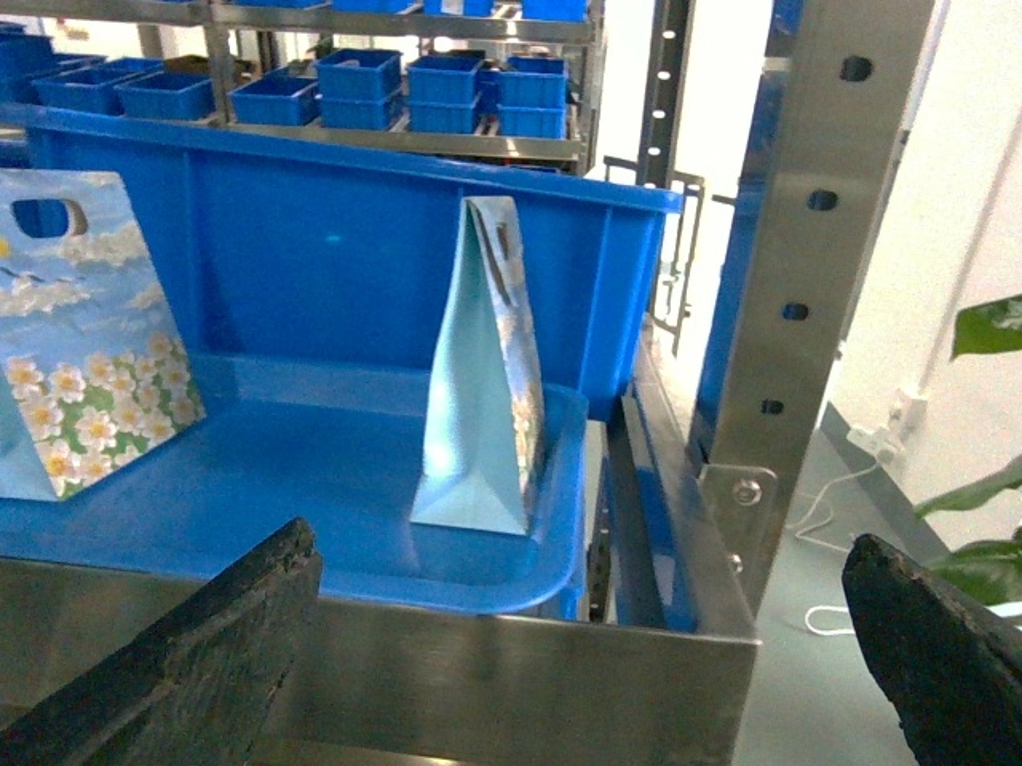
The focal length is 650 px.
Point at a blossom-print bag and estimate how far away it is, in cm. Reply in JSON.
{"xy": [80, 342], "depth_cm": 32.3}
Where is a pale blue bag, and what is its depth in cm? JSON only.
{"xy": [481, 385], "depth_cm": 29.6}
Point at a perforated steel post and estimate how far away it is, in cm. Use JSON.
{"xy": [799, 240], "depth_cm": 27.2}
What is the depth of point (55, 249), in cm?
31.3
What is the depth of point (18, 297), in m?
0.29
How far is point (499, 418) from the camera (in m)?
0.30
